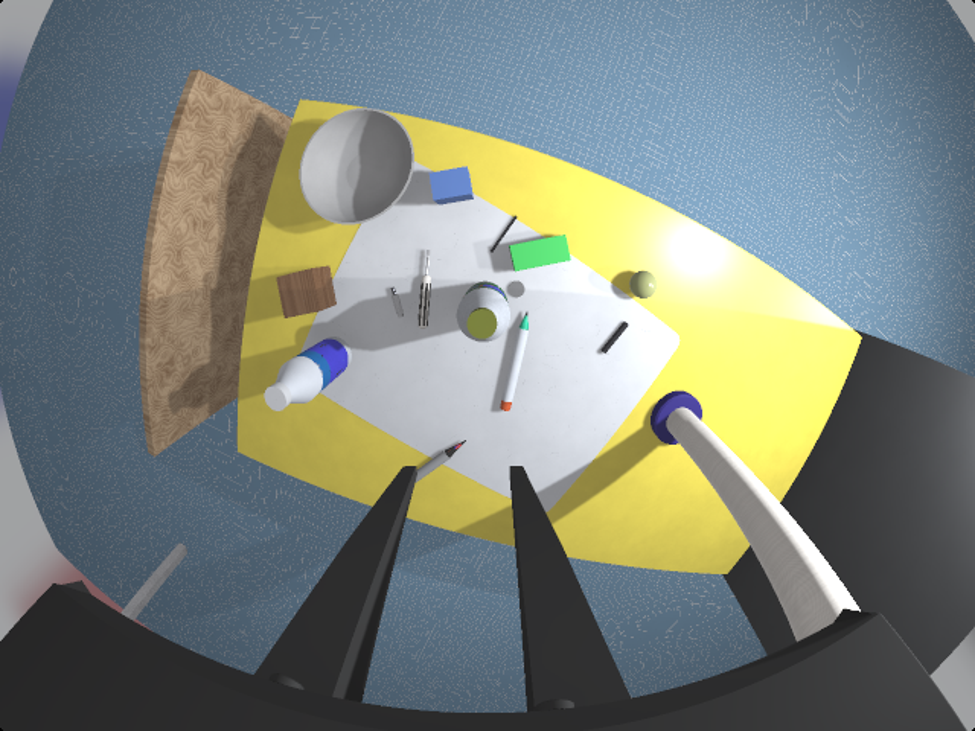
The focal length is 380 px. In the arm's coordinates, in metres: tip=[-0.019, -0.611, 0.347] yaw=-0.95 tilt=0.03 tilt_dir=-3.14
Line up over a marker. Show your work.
Marker: pixel (515, 364)
Spot straight below the gripper: (483, 323)
Gap right in the image ~ 0.039 m
Gap up in the image ~ -0.087 m
Image right, in the arm's axes = (cos(yaw), sin(yaw)) = (cos(-0.95), sin(-0.95)) = (0.582, -0.813)
Image up, in the arm's axes = (-sin(yaw), cos(yaw)) = (0.813, 0.582)
Move = gap right * image right + gap up * image up = 0.039 * (0.582, -0.813) + (-0.087) * (0.813, 0.582) = (-0.048, -0.082) m
New position = tip + move = (-0.019, -0.611) + (-0.048, -0.082) = (-0.067, -0.693) m
Length of the move = sqrt((-0.048)**2 + (-0.082)**2) = 0.095 m
Lined up to begin with (within 0.02 m)? 0.095 >= 0.02, so no
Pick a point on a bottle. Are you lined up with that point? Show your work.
Bottle: pixel (483, 317)
Spot straight below the gripper: (483, 323)
Gap right in the image ~ 0.000 m
Gap up in the image ~ 0.006 m
Image right, in the arm's axes = (cos(yaw), sin(yaw)) = (cos(-0.95), sin(-0.95)) = (0.582, -0.813)
Image up, in the arm's axes = (-sin(yaw), cos(yaw)) = (0.813, 0.582)
Move = gap right * image right + gap up * image up = 0.000 * (0.582, -0.813) + 0.006 * (0.813, 0.582) = (0.005, 0.003) m
New position = tip + move = (-0.019, -0.611) + (0.005, 0.003) = (-0.014, -0.608) m
Length of the move = sqrt(0.005**2 + 0.003**2) = 0.006 m
Lined up (within 0.02 m)? 0.006 < 0.02, so yes
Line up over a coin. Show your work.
Coin: pixel (515, 288)
Spot straight below the gripper: (483, 323)
Gap right in the image ~ 0.040 m
Gap up in the image ~ 0.020 m
Image right, in the arm's axes = (cos(yaw), sin(yaw)) = (cos(-0.95), sin(-0.95)) = (0.582, -0.813)
Image up, in the arm's axes = (-sin(yaw), cos(yaw)) = (0.813, 0.582)
Move = gap right * image right + gap up * image up = 0.040 * (0.582, -0.813) + 0.020 * (0.813, 0.582) = (0.040, -0.021) m
New position = tip + move = (-0.019, -0.611) + (0.040, -0.021) = (0.021, -0.632) m
Length of the move = sqrt(0.040**2 + (-0.021)**2) = 0.045 m
Lined up to begin with (within 0.02 m)? 0.045 >= 0.02, so no
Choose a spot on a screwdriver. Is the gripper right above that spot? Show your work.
Screwdriver: pixel (424, 297)
Spot straight below the gripper: (483, 323)
Gap right in the image ~ -0.085 m
Gap up in the image ~ 0.009 m
Image right, in the arm's axes = (cos(yaw), sin(yaw)) = (cos(-0.95), sin(-0.95)) = (0.582, -0.813)
Image up, in the arm's axes = (-sin(yaw), cos(yaw)) = (0.813, 0.582)
Move = gap right * image right + gap up * image up = -0.085 * (0.582, -0.813) + 0.009 * (0.813, 0.582) = (-0.042, 0.074) m
New position = tip + move = (-0.019, -0.611) + (-0.042, 0.074) = (-0.061, -0.537) m
Length of the move = sqrt((-0.042)**2 + 0.074**2) = 0.085 m
Lined up (within 0.02 m)? 0.085 >= 0.02, so no
